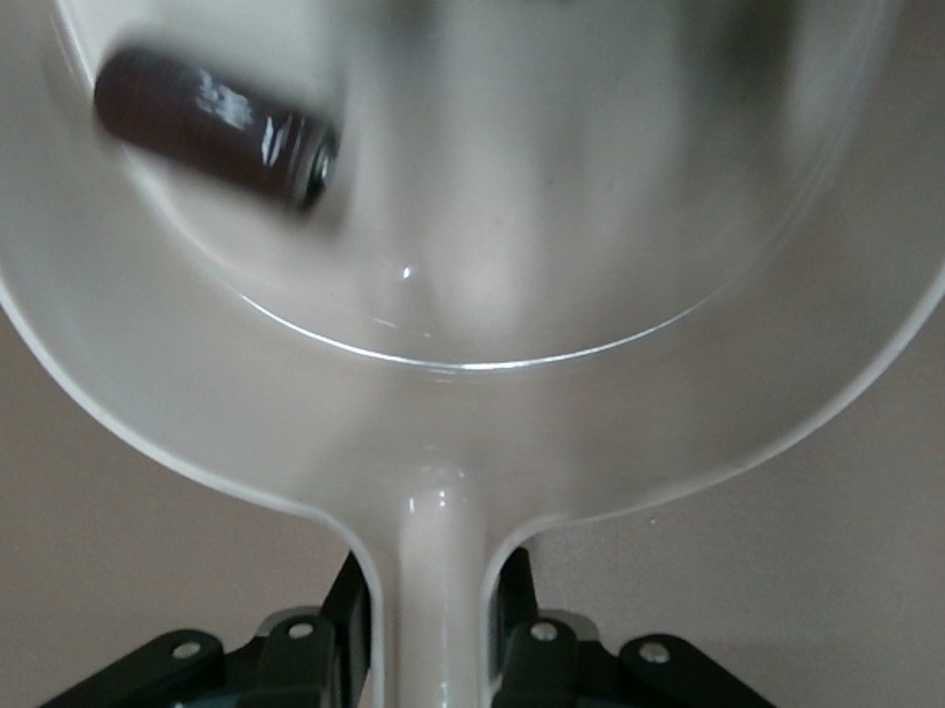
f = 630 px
Measured side to side, is the dark maroon cylindrical capacitor larger than 0.0098 m?
Yes
Find the depth of the dark maroon cylindrical capacitor. Roughly is fine.
0.16 m
